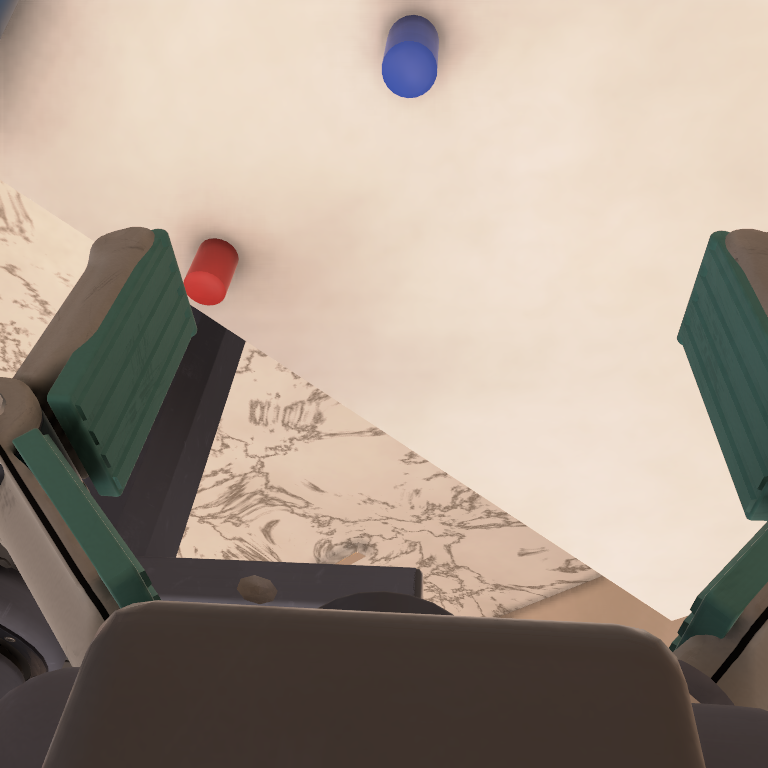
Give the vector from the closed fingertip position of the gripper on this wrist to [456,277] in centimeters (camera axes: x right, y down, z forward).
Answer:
(3.7, -4.8, 31.5)

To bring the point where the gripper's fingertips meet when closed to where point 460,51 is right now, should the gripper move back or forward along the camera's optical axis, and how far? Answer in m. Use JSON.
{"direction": "forward", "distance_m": 0.218}

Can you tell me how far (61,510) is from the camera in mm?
86

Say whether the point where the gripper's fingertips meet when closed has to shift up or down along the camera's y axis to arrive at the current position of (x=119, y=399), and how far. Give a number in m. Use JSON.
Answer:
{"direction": "down", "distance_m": 0.022}

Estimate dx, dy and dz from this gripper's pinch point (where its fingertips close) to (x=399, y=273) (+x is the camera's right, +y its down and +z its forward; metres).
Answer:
(0.001, -0.051, 0.316)

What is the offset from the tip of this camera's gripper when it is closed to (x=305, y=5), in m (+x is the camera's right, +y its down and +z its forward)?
(-0.047, -0.165, 0.208)

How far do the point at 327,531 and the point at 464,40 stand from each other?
1.852m

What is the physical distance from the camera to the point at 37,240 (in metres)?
1.416

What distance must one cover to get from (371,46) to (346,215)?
0.325 ft

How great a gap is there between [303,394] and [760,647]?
5.307ft

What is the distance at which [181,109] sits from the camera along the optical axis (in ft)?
1.262

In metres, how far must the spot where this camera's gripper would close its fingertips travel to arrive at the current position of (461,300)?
0.332

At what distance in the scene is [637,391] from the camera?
1.669ft

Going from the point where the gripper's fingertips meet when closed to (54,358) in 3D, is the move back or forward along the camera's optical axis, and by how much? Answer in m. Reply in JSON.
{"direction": "back", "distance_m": 0.030}

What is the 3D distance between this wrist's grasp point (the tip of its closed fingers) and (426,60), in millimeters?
226

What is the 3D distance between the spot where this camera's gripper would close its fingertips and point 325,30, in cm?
26.9

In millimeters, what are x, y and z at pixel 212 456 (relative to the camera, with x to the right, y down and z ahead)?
(-456, 193, 1872)

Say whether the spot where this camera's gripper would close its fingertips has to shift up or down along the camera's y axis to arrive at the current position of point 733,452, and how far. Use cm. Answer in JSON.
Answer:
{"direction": "down", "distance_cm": 3.1}

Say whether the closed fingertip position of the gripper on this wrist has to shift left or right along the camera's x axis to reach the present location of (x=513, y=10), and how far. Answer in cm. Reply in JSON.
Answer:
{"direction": "right", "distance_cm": 5.3}

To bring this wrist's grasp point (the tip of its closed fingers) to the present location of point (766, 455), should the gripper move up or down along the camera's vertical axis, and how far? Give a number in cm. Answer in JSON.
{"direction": "down", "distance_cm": 3.0}
